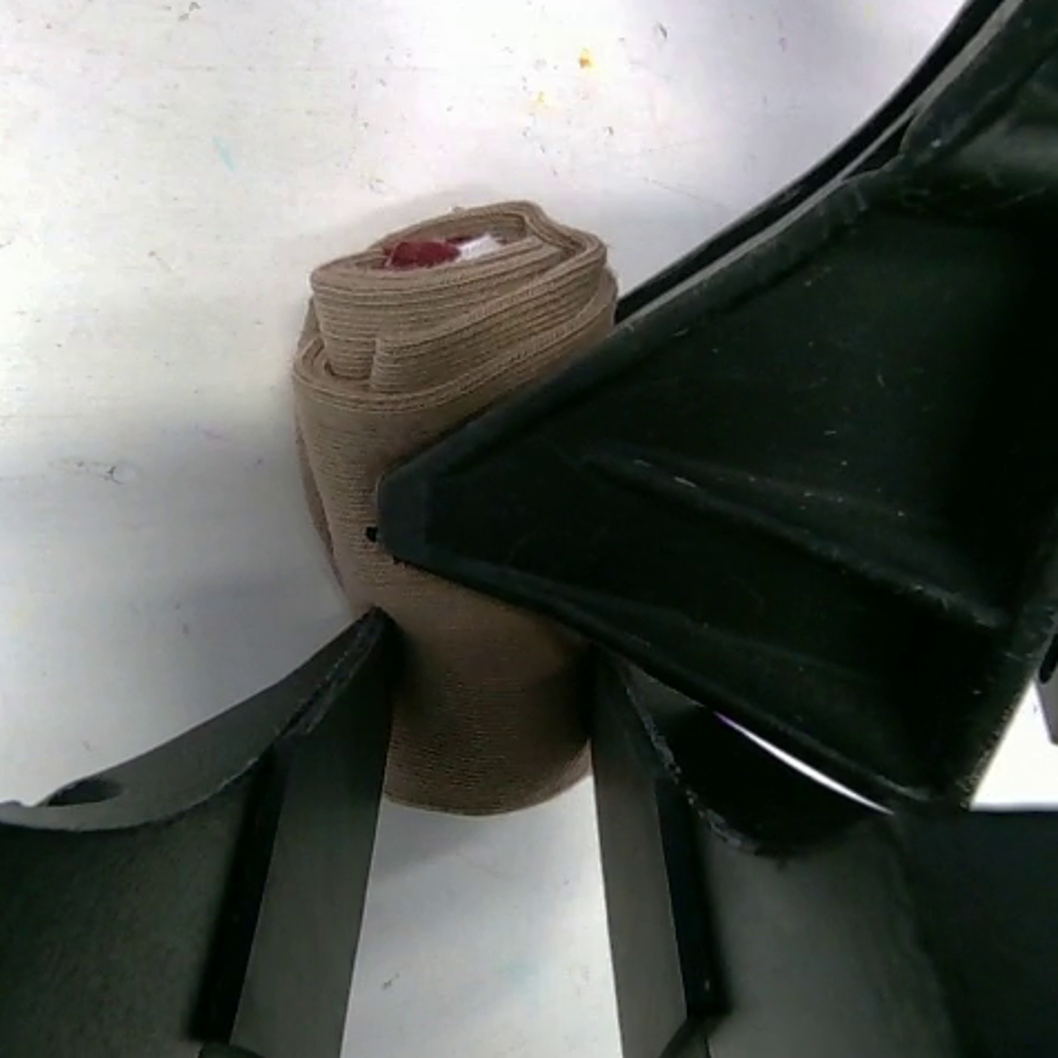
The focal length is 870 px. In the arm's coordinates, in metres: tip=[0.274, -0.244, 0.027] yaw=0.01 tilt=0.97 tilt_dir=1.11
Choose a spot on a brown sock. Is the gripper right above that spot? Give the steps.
Brown sock: at (410, 350)
Going straight down, the gripper lands at: (489, 635)
Gap right in the picture ≈ -0.026 m
Gap up in the picture ≈ 0.043 m
Picture right, in the arm's axes = (cos(yaw), sin(yaw)) = (cos(0.01), sin(0.01)) = (1.000, 0.010)
Picture up, in the arm's axes = (-sin(yaw), cos(yaw)) = (-0.010, 1.000)
Move = gap right × picture right + gap up × picture up = -0.026 × (1.000, 0.010) + 0.043 × (-0.010, 1.000) = (-0.026, 0.043) m
Goal = tip + move = (0.274, -0.244) + (-0.026, 0.043) = (0.248, -0.201) m
Distance to move = √((-0.026)² + 0.043²) = 0.050 m
Lined up (within 0.02 m)? 0.050 ≥ 0.02, so no
